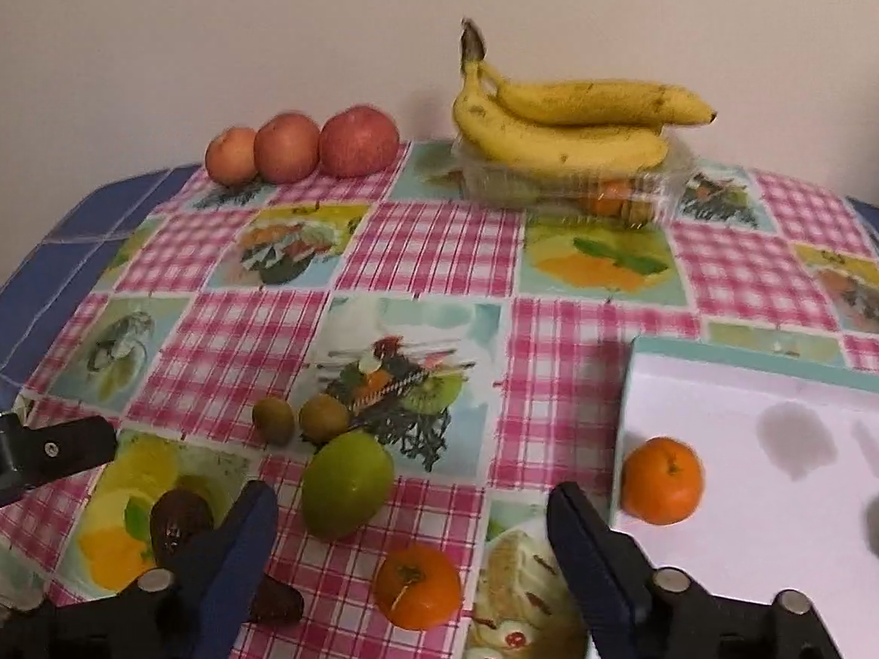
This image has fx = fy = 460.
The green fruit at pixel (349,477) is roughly 5.0 cm across.
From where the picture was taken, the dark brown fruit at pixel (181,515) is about 20.1 cm away.
